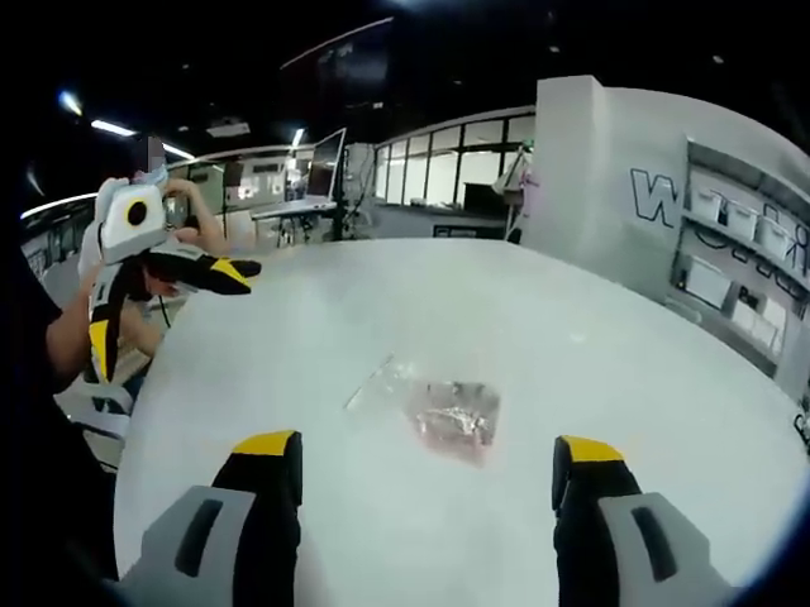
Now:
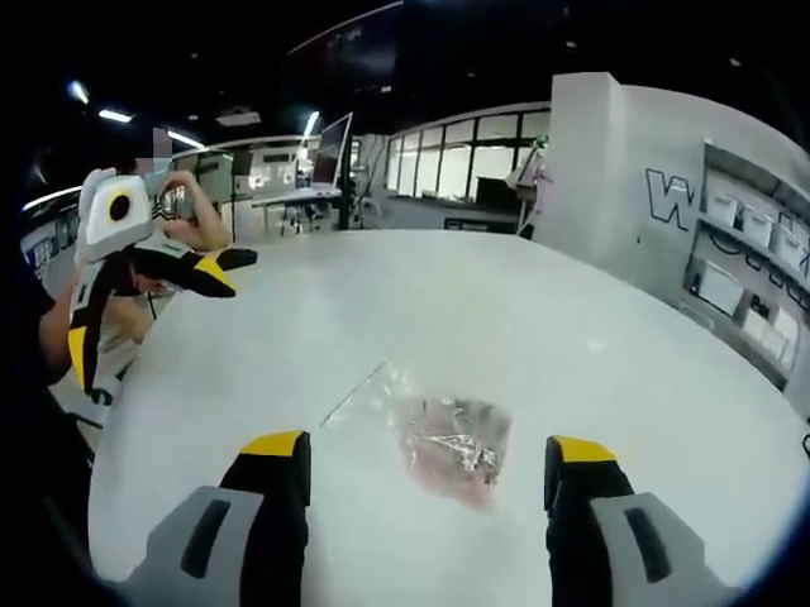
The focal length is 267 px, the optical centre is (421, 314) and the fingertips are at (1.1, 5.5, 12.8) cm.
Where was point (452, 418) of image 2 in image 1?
[452, 396]
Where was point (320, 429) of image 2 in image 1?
[341, 411]
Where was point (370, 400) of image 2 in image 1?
[383, 385]
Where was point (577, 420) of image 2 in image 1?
[572, 414]
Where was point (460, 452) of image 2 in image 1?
[460, 420]
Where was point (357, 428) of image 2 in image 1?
[373, 408]
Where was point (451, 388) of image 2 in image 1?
[450, 375]
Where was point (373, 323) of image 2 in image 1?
[376, 324]
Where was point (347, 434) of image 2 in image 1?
[364, 414]
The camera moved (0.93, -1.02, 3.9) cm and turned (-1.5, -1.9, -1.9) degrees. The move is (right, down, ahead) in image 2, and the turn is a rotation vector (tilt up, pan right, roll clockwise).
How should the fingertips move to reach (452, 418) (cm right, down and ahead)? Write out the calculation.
Match in image 1: (452, 396)
Lens distortion: too large to triangulate
Estimated depth: about 19.3 cm
Right of the camera: about 2.4 cm
Down from the camera: about 8.0 cm
From the fingertips = (right, down, depth) - fingertips = (2.4, 8.0, 19.3) - (1.1, 5.5, 12.8) = (1.3, 2.5, 6.5) cm
Is that point where the fingertips would close? no
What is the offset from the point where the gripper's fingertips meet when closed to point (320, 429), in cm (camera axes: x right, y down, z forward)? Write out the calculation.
Match in image 1: (341, 411)
Lens distortion: too large to triangulate
Estimated depth: about 16.8 cm
Right of the camera: about -7.1 cm
Down from the camera: about 8.2 cm
From the fingertips = (right, down, depth) - fingertips = (-7.1, 8.2, 16.8) - (1.1, 5.5, 12.8) = (-8.2, 2.7, 4.0) cm
Is that point where the fingertips would close? no
